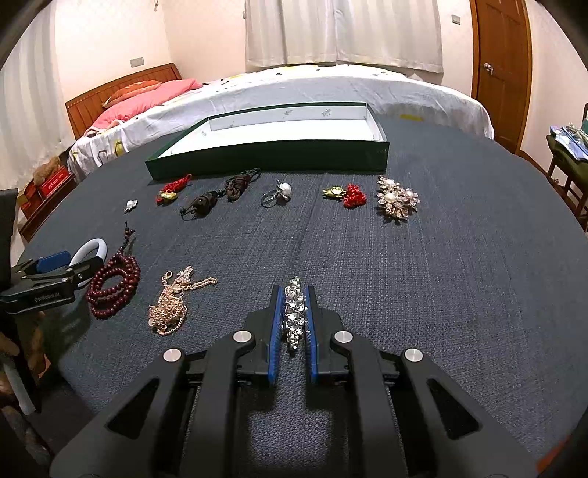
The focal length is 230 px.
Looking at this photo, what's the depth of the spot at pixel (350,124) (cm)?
35.3
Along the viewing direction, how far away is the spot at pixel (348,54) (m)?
1.341
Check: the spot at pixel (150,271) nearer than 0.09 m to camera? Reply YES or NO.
NO.
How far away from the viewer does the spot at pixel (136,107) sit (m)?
0.941
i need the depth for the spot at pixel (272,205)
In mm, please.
204
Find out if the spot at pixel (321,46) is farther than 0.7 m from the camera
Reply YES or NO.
YES.
